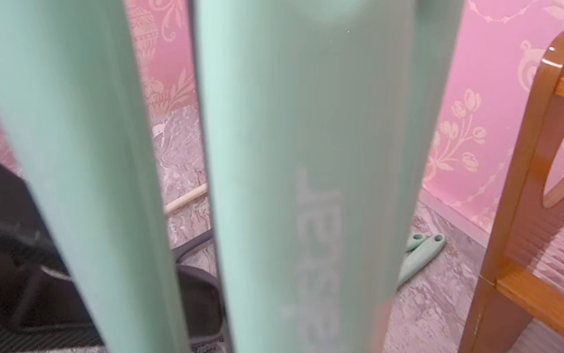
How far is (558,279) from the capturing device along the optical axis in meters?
0.303

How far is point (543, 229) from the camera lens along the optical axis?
0.318m

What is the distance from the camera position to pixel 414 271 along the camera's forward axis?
0.503m

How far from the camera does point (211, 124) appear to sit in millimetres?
45

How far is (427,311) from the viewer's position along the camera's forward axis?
47.2 centimetres

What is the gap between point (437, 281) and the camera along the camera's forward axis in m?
0.502

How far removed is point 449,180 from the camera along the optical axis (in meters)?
0.592
